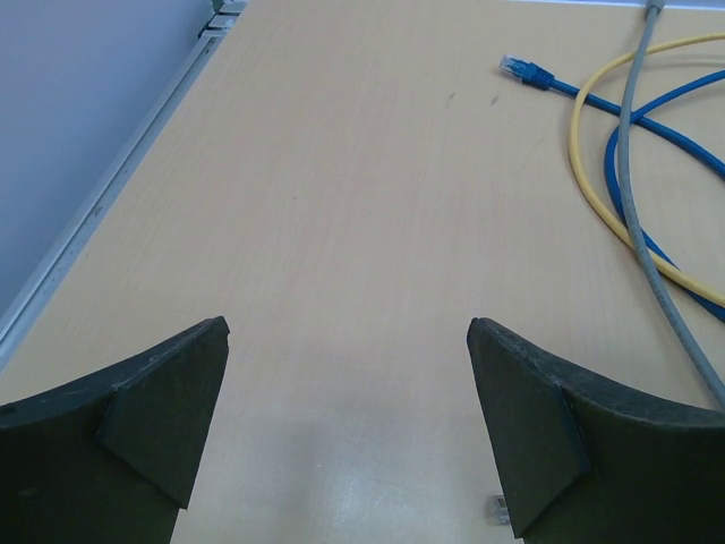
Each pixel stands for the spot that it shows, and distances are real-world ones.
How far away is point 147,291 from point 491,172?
0.747ft

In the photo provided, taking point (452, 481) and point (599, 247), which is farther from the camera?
point (599, 247)

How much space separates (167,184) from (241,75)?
0.127 metres

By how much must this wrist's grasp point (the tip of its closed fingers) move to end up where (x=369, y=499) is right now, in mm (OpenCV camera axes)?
(8, 81, 44)

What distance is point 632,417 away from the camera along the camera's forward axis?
0.214 ft

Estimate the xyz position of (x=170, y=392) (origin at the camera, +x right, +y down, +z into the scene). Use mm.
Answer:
(-48, 28, 108)

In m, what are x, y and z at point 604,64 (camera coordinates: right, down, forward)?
(0.192, -0.173, 0.353)

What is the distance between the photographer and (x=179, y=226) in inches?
11.14

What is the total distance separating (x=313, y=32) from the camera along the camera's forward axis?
0.397m

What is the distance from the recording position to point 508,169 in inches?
11.60

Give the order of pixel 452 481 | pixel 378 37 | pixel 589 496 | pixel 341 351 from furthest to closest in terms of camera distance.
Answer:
pixel 378 37 → pixel 341 351 → pixel 452 481 → pixel 589 496

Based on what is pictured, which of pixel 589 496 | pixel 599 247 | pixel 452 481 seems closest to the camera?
pixel 589 496

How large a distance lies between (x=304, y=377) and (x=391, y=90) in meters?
0.238

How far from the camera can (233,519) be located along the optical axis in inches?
7.58

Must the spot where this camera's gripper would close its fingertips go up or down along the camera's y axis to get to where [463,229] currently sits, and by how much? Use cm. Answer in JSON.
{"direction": "up", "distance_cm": 4.6}

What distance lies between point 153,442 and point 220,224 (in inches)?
7.92

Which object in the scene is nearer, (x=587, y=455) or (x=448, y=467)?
(x=587, y=455)

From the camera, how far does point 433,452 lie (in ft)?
0.665

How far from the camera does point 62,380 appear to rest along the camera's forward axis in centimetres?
23.1

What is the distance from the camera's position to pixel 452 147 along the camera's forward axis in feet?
1.013

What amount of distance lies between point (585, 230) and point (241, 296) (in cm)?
20.7

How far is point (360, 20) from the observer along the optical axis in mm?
404

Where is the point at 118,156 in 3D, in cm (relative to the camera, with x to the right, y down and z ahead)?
(-20.0, -9.8, 35.5)

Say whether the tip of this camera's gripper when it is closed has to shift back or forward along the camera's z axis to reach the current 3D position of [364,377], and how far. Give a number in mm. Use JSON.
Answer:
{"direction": "forward", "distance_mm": 74}

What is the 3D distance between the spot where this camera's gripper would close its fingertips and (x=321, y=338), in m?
0.090

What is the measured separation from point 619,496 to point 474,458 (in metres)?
0.144
